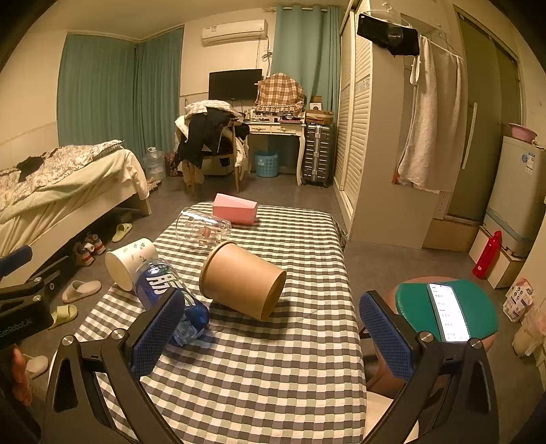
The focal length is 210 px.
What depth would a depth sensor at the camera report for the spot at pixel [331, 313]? From the lens, the spot at pixel [331, 313] is about 0.27 m away.
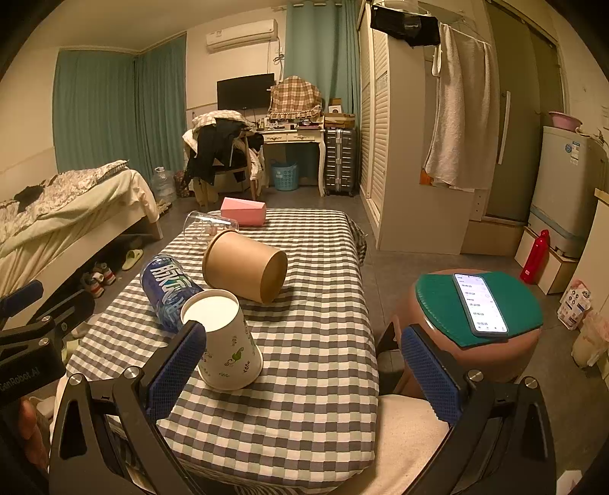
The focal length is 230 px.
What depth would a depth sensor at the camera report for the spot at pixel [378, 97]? From the lens, the spot at pixel [378, 97] is about 1.45 m away.
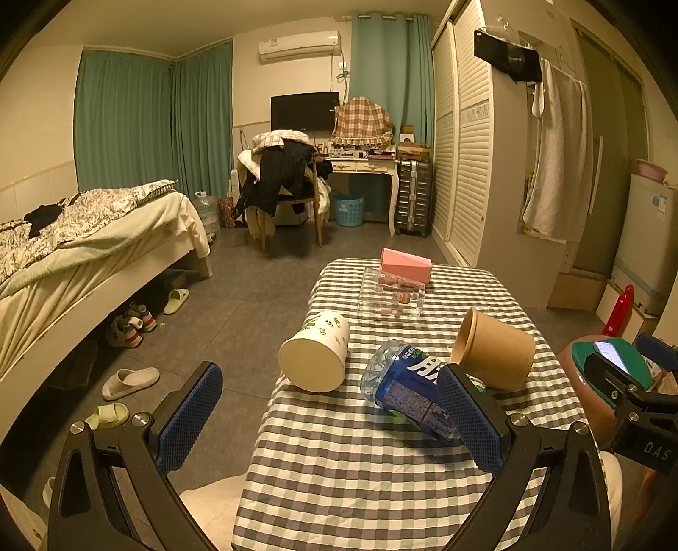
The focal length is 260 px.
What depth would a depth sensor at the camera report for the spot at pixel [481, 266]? From the lens, the spot at pixel [481, 266] is about 1.22 m away.
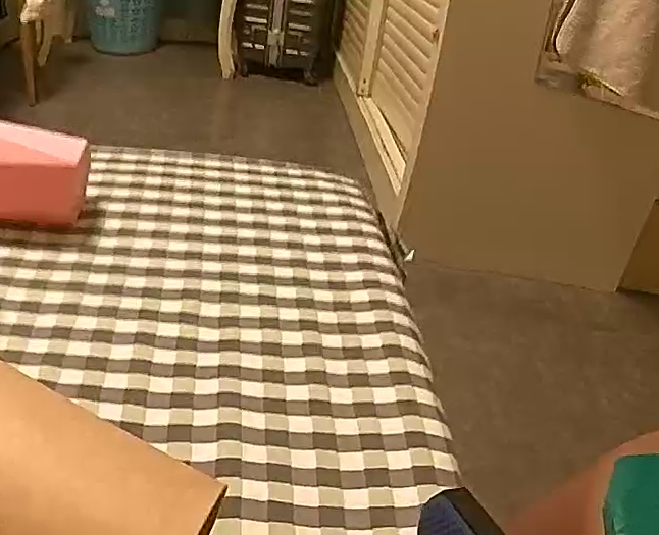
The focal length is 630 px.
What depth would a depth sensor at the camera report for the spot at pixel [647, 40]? From the lens, the spot at pixel [647, 40] is about 1.04 m away.
